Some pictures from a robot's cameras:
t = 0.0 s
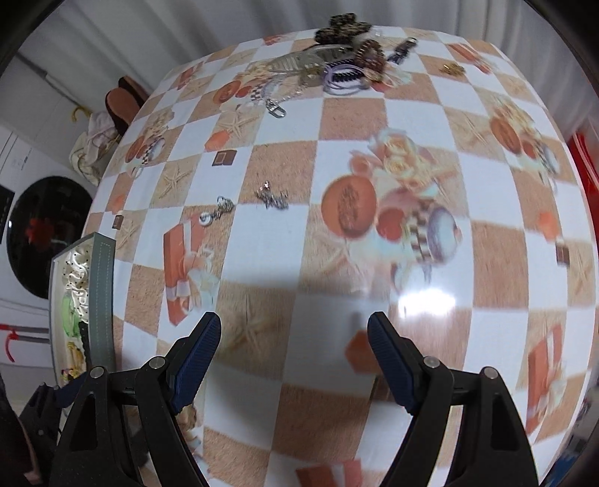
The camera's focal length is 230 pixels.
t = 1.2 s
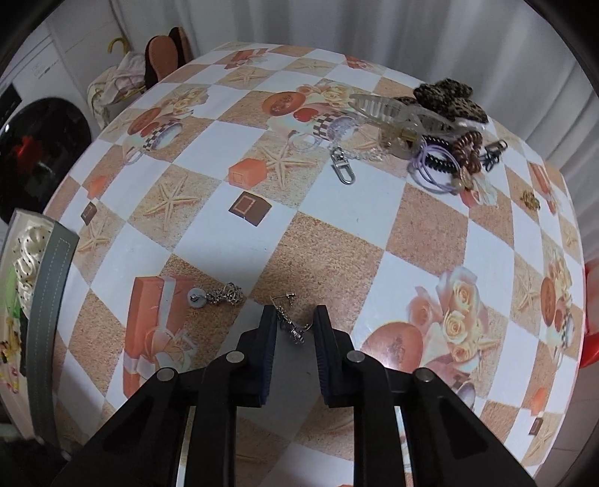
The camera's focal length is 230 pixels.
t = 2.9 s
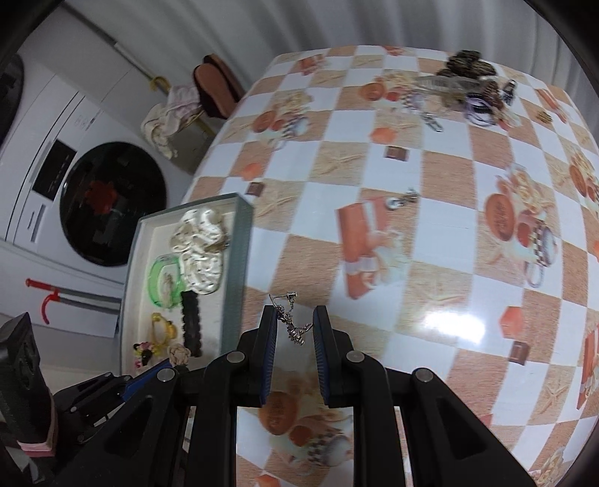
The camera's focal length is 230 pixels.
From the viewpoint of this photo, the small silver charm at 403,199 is 207 millimeters away.
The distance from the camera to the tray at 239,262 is 239 millimeters.
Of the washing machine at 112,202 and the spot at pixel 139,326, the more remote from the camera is the washing machine at 112,202.
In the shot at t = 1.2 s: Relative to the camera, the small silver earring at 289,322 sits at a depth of 129 millimeters.
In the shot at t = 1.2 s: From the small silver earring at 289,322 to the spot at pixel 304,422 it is 62 millimeters.
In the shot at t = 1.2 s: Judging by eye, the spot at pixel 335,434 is 104 millimeters from the camera.
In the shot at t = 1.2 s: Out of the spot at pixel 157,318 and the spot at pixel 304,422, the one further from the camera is the spot at pixel 157,318.
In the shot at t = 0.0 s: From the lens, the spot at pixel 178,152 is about 241 millimeters away.
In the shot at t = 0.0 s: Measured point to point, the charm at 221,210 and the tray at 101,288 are 181 millimeters apart.
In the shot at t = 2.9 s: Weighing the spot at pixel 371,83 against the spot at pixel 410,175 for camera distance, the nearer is the spot at pixel 410,175.
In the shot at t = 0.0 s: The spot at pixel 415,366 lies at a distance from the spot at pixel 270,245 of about 132 millimeters.
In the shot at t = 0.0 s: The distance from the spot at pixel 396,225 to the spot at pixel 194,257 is 167 millimeters.
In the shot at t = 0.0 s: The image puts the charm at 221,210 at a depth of 196 millimeters.
